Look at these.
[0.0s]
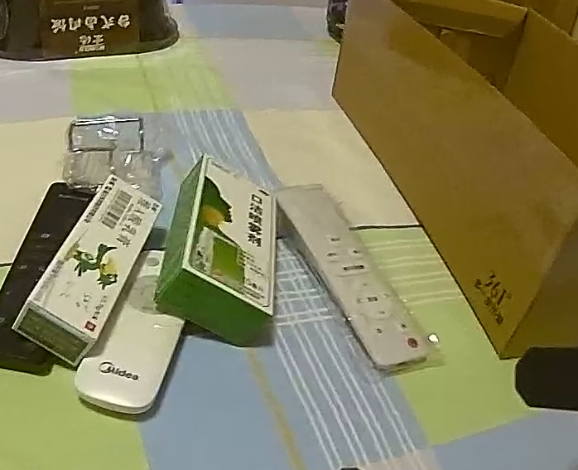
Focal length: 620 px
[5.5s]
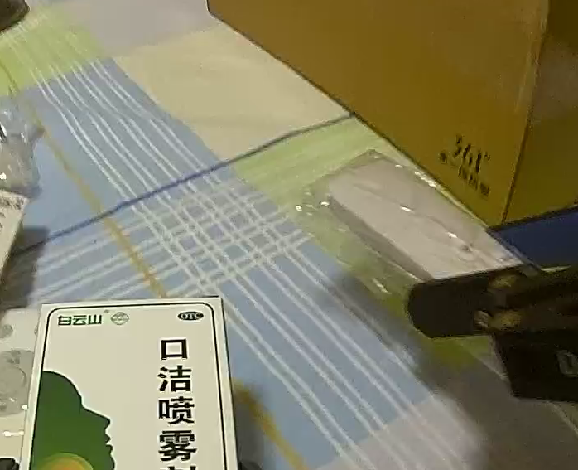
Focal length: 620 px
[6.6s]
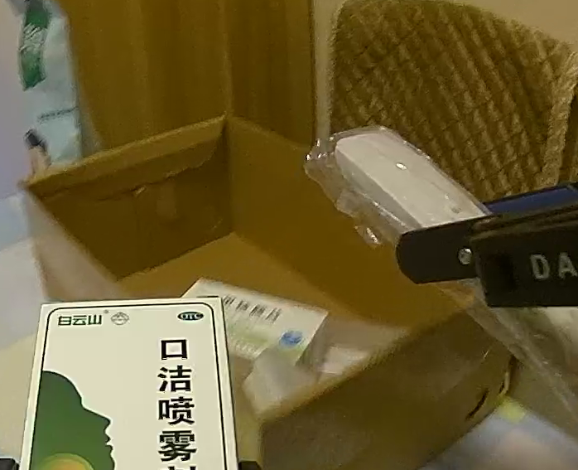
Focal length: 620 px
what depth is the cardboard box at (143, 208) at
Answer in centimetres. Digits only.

55.0

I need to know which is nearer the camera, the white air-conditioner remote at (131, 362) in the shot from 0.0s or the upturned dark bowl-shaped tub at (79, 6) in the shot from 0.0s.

white air-conditioner remote

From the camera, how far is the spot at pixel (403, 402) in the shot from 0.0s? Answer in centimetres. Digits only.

32.4

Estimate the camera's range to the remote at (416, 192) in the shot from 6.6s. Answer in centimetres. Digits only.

23.4

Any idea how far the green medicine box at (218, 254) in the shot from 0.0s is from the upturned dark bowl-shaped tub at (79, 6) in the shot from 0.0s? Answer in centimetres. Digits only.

36.6

